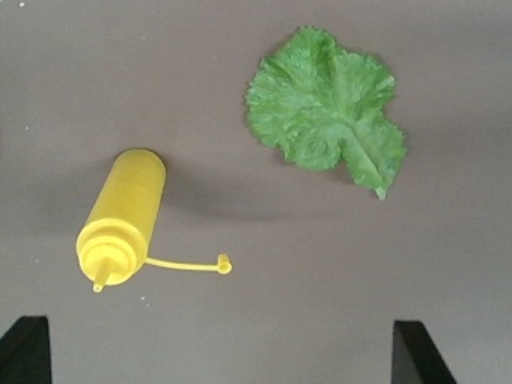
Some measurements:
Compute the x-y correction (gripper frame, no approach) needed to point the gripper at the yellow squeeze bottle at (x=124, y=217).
left by 8.4 cm, then down by 3.3 cm
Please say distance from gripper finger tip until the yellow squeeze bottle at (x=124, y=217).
~24.9 cm
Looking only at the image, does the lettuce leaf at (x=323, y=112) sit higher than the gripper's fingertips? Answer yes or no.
yes
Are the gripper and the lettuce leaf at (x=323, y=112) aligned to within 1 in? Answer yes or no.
no
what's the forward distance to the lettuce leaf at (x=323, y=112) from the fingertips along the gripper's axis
~33.8 cm
